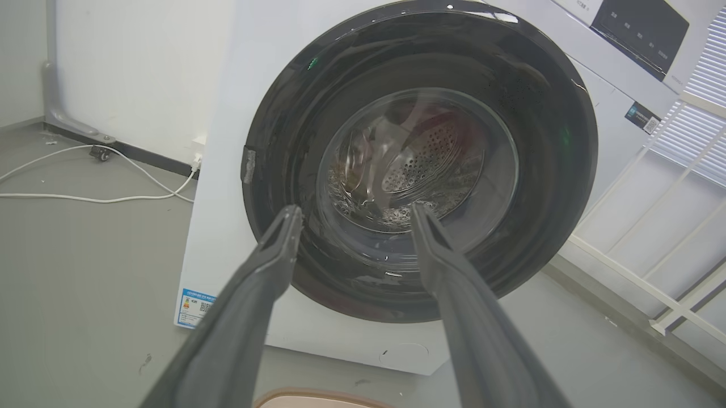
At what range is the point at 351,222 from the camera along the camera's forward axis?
502mm

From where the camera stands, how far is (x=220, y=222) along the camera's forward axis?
17.53 inches

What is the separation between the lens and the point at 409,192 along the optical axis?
0.490m

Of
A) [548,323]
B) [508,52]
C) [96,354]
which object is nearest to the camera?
[508,52]

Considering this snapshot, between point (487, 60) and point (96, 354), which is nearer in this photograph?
point (487, 60)

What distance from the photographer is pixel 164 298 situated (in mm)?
624

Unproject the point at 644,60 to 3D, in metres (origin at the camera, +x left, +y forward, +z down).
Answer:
(-0.446, 0.416, -0.216)

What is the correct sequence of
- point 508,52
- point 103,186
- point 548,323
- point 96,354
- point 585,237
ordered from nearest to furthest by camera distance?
point 508,52 < point 96,354 < point 103,186 < point 548,323 < point 585,237

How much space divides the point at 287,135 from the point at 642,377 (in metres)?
1.659

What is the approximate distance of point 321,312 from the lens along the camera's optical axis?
1.846 feet

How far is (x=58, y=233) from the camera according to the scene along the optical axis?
25.32 inches

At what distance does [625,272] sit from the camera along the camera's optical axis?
141.7 cm

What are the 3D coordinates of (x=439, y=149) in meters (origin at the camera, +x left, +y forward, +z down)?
(-0.124, 0.449, -0.076)

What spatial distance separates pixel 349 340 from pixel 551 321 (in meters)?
1.033

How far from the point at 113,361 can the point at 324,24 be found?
677 millimetres

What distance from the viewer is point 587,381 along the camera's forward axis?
3.064ft

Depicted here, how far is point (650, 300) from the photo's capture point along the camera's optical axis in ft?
4.563

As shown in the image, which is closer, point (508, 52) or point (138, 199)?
point (508, 52)

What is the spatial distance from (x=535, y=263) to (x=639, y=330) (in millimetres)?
1511

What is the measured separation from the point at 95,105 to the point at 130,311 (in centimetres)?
77.3

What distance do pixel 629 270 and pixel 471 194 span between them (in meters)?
1.597

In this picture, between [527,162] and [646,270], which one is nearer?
[527,162]

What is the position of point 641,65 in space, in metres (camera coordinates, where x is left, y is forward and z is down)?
(-0.441, 0.417, -0.209)
